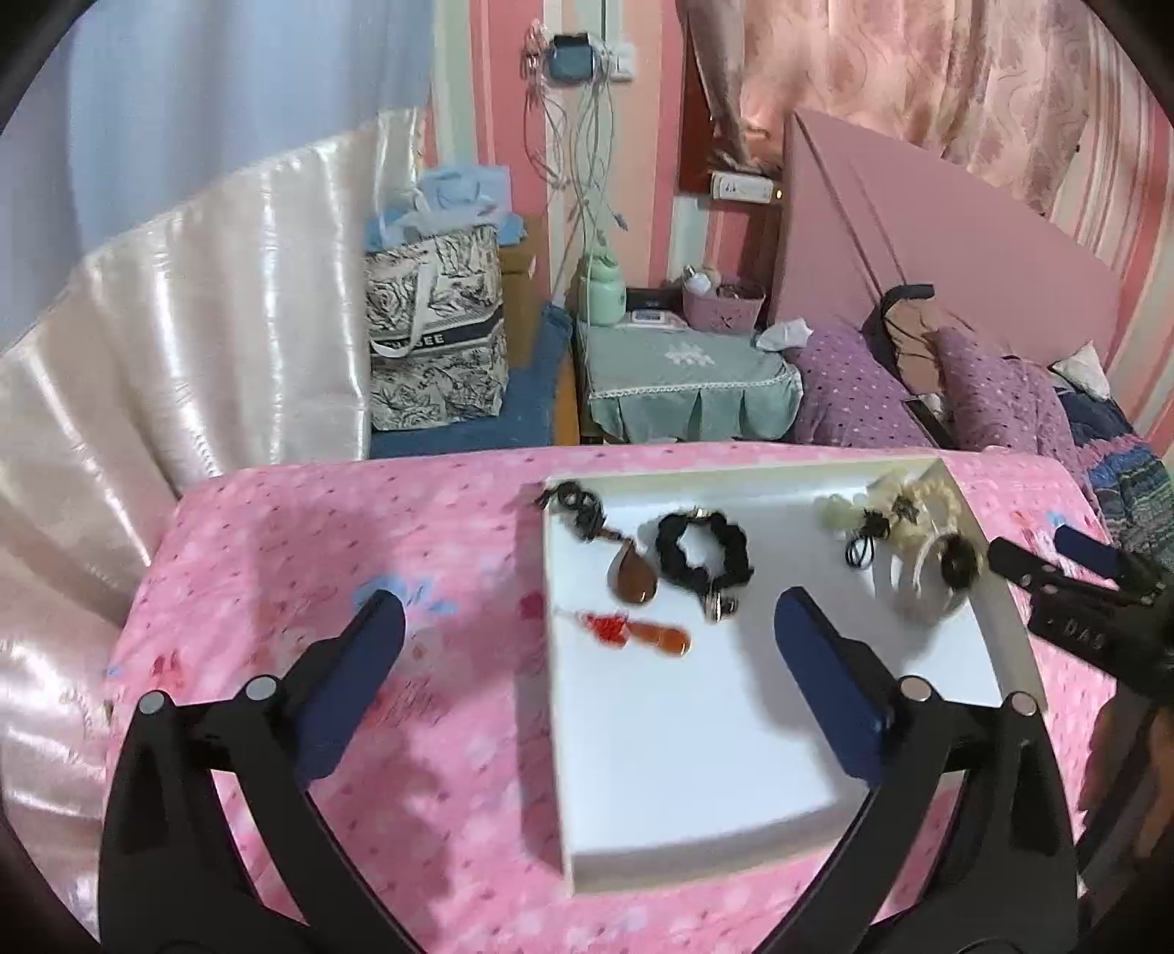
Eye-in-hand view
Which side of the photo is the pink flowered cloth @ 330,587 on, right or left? left
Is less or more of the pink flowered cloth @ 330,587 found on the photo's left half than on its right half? more
